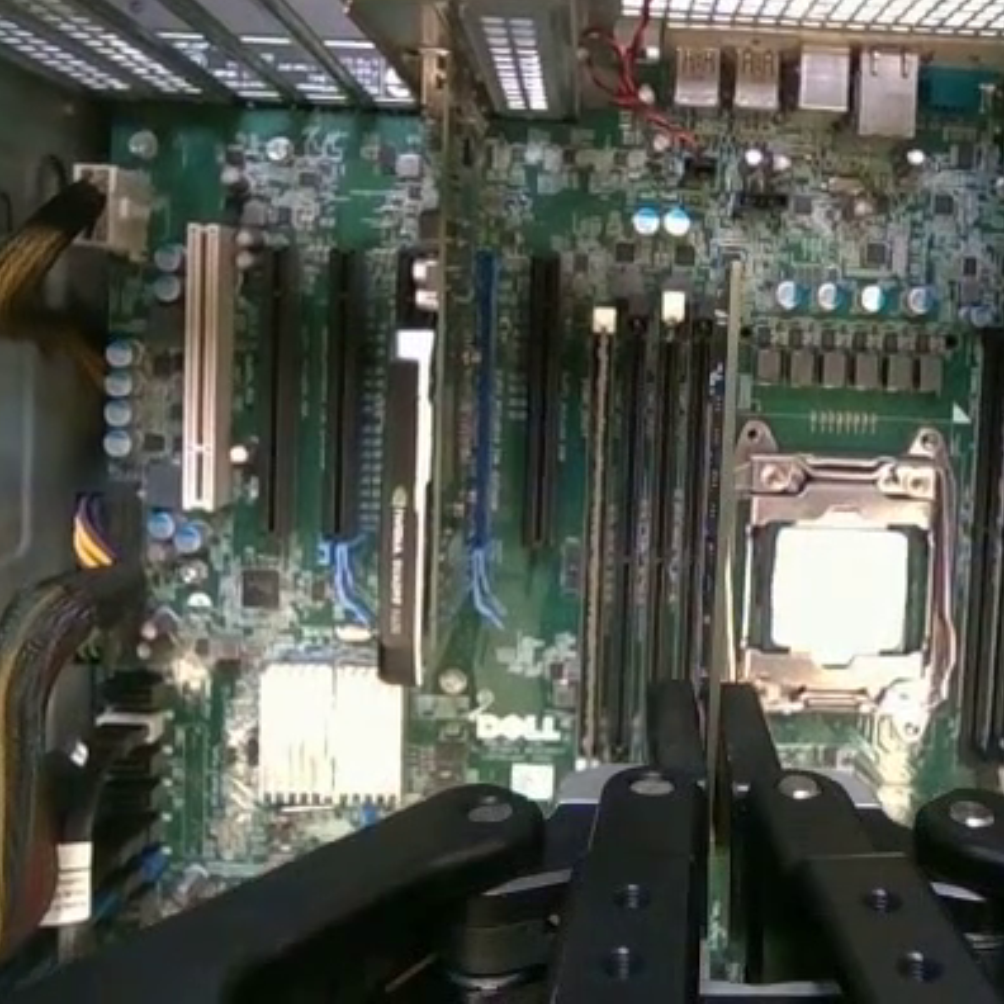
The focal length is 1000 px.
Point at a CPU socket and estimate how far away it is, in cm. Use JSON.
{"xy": [840, 528], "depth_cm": 31.5}
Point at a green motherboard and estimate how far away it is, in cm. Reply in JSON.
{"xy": [647, 305], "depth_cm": 29.6}
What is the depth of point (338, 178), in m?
0.310
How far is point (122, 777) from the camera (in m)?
0.307
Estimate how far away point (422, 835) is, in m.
0.096
